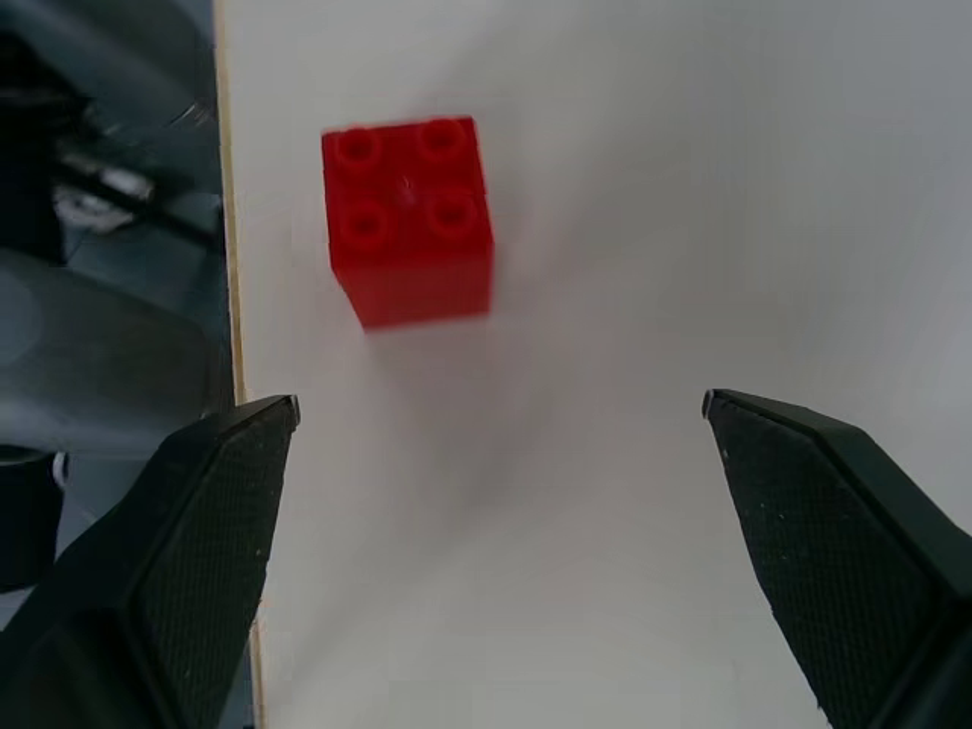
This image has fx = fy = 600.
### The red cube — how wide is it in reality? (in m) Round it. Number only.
0.03

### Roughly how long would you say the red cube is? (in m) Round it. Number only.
0.05

